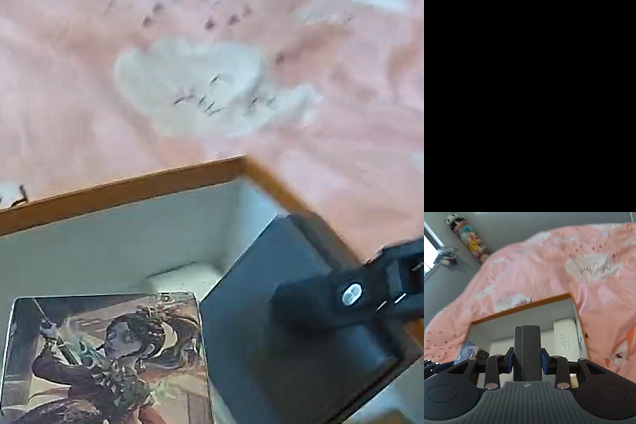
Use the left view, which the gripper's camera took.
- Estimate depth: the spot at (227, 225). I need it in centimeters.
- Depth: 40.2cm.
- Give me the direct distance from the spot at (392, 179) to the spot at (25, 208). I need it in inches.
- Close to 13.3in.
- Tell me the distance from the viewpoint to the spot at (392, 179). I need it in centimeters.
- Approximately 51.1cm.
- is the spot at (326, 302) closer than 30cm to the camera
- Yes.
